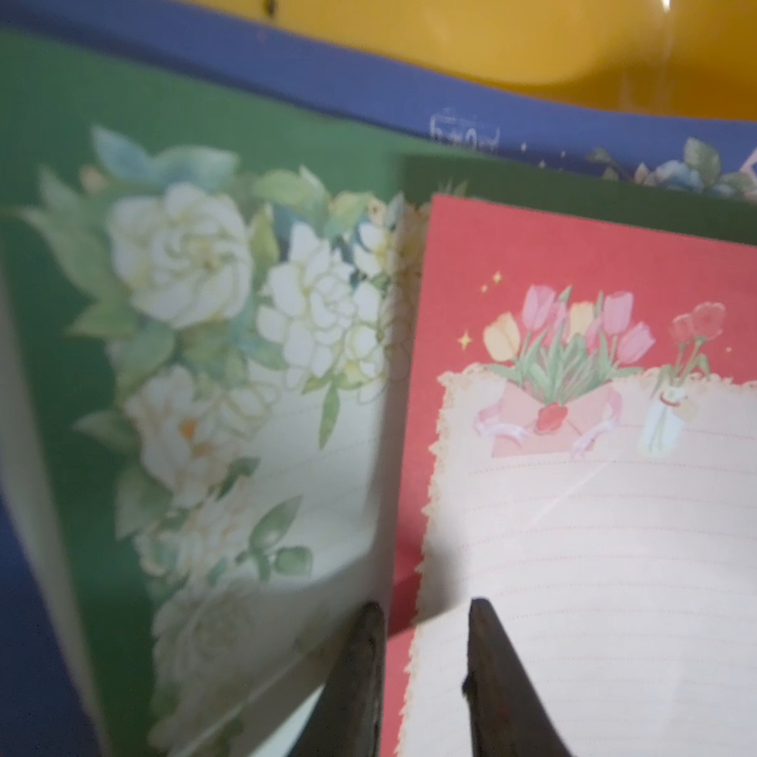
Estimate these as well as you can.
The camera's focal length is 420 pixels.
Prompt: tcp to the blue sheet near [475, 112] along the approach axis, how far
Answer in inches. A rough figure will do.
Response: about 1 inch

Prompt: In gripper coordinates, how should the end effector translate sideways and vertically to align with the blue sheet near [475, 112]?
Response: right 0.9 cm, up 9.3 cm

